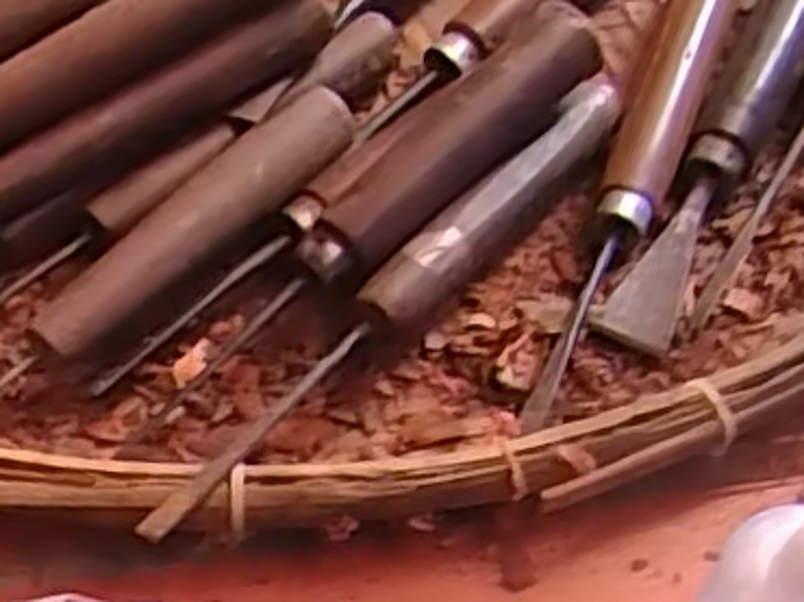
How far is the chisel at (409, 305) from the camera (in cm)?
34.0
